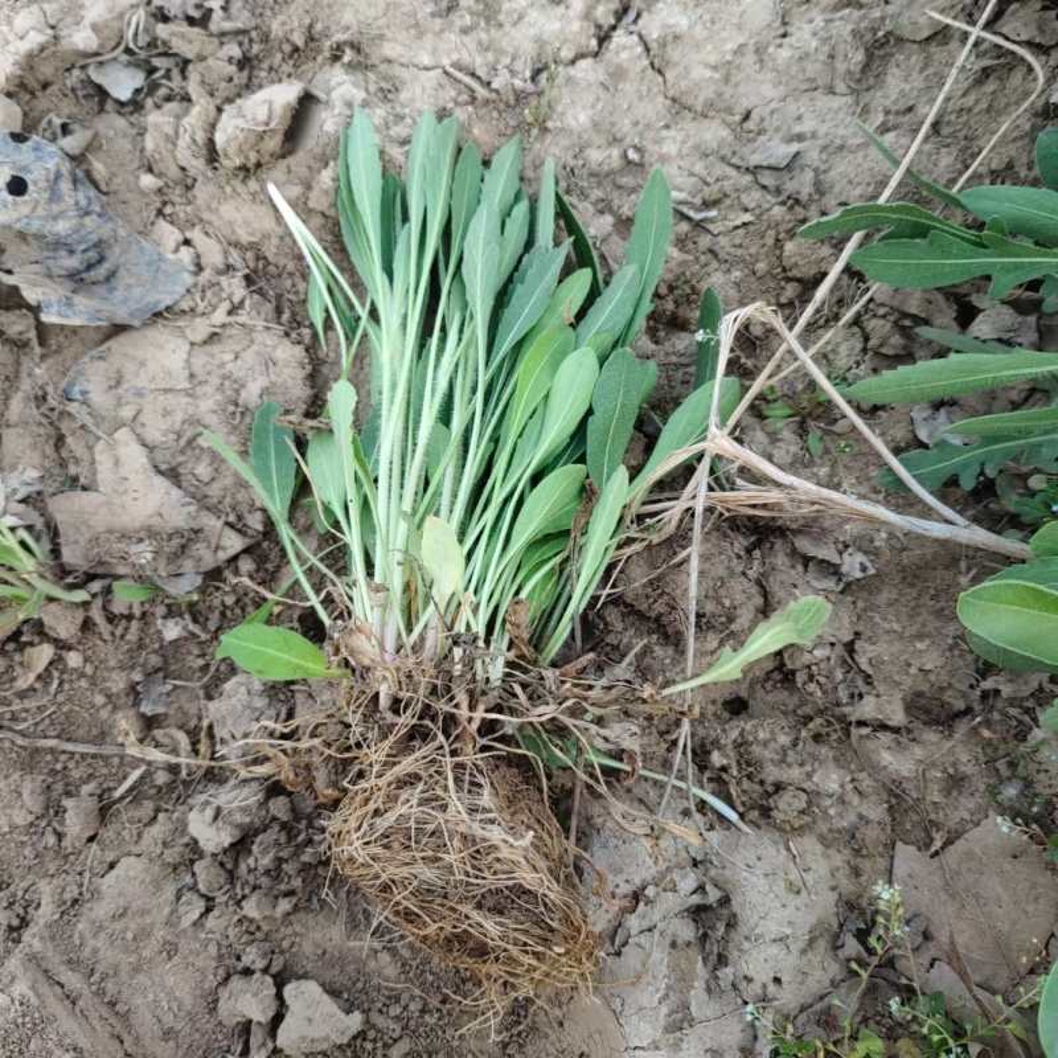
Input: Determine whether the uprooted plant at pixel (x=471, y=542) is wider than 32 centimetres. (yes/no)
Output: no
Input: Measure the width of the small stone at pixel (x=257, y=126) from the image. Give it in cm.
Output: 2.2 centimetres, roughly.
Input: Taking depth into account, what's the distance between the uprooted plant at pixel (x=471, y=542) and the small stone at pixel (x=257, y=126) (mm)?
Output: 152 millimetres or so.
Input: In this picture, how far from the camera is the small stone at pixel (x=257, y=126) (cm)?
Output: About 35.4 centimetres.
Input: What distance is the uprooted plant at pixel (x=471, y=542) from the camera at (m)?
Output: Looks like 0.330 metres.
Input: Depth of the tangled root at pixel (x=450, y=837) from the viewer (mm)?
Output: Depth: 313 millimetres.
